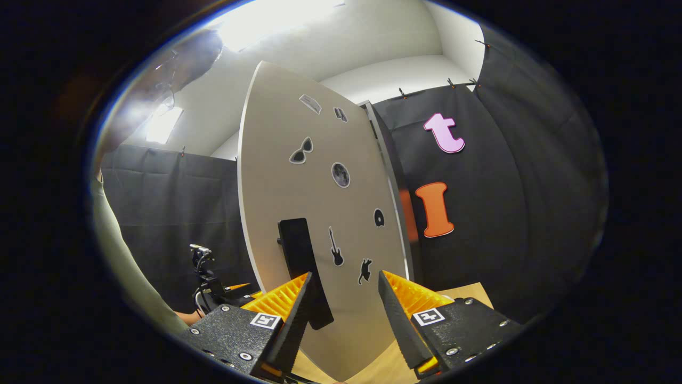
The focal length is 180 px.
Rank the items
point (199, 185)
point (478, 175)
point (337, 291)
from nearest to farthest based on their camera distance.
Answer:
point (337, 291), point (478, 175), point (199, 185)

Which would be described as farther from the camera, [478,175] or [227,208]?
[227,208]

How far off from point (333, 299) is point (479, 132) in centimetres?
76.6

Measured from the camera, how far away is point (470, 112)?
484 mm

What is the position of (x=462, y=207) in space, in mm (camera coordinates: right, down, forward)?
(440, 48, 518)

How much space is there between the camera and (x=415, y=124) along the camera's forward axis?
61.0cm

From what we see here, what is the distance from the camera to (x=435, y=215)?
22.36 inches

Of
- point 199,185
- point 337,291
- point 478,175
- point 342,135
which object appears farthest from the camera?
point 199,185

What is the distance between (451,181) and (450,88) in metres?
0.514

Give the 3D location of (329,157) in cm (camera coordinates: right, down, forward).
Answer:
(-1.8, -6.0, 22.6)

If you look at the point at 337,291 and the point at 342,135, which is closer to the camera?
the point at 337,291

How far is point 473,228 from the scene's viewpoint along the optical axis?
1.601 ft

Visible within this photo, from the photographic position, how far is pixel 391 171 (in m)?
0.340

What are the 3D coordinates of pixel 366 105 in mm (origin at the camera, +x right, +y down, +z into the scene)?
(61, -258, 374)

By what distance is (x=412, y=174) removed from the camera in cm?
61.7

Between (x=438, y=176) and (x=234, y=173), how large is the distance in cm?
136.9

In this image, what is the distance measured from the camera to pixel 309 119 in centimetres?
21.7

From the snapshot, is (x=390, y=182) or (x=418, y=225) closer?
(x=390, y=182)

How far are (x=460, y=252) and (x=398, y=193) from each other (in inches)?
17.67

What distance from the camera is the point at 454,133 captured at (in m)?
0.529

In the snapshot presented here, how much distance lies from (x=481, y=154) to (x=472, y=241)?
14.78 inches

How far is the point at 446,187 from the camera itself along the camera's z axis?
1.807ft

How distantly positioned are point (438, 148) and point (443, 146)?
2.4 centimetres
